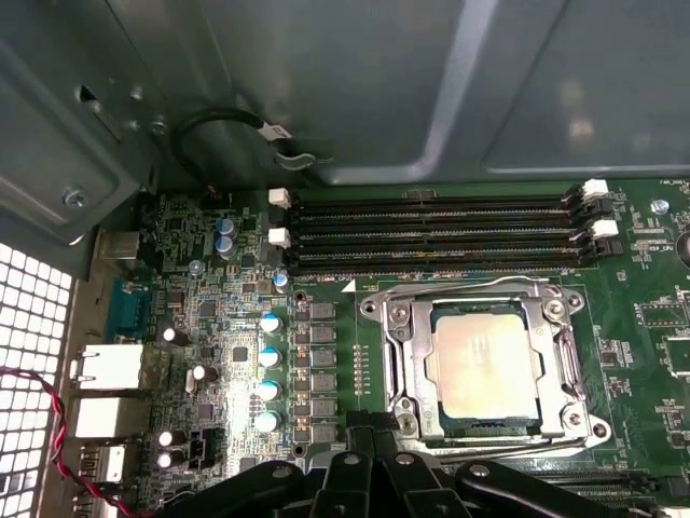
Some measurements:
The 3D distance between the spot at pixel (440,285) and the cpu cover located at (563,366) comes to 62 millimetres.
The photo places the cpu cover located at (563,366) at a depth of 181 millimetres.
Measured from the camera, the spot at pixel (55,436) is 149 millimetres away.
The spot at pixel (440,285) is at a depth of 198 millimetres.
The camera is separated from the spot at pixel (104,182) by 149 millimetres.
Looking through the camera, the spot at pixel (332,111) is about 171 millimetres away.
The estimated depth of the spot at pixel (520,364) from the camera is 179 millimetres.
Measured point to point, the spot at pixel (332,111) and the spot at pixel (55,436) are 158 millimetres apart.
